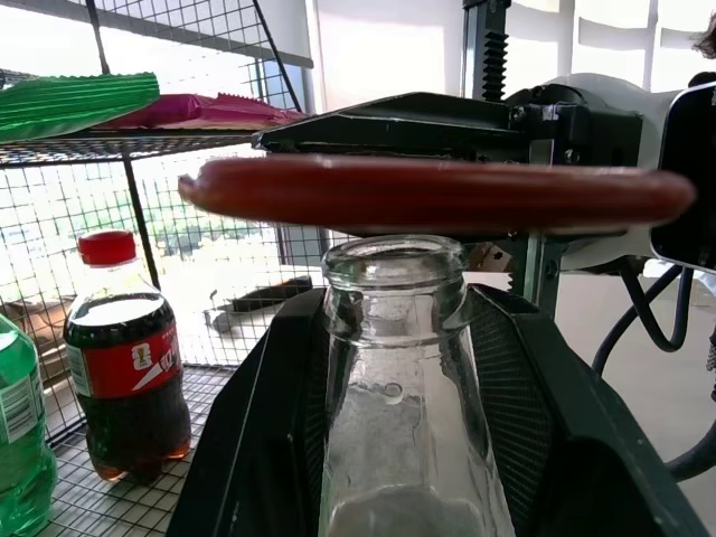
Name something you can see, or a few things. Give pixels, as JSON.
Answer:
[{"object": "glass bottle", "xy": [395, 369]}, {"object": "red bottle opener", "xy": [437, 192]}]

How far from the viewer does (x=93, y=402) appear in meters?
0.26

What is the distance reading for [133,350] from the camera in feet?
0.82

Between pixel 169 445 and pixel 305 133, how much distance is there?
259mm

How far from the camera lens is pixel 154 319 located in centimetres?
26.5

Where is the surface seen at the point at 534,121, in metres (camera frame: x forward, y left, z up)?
(0.113, -0.045, 0.038)

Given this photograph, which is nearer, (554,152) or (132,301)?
(554,152)

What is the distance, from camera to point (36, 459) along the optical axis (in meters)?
0.24

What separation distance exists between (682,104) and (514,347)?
88mm

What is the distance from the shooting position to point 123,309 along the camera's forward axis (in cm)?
25.9

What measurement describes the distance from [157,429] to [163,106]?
19.4cm

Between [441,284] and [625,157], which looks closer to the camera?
[441,284]

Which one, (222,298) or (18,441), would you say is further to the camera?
(222,298)

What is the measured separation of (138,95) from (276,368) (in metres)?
0.15

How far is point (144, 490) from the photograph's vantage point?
10.62 inches

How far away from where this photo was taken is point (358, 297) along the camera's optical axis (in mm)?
79

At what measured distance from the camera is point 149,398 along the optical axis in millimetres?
264

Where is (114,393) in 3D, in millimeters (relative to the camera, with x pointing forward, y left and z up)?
(252, 140, -71)
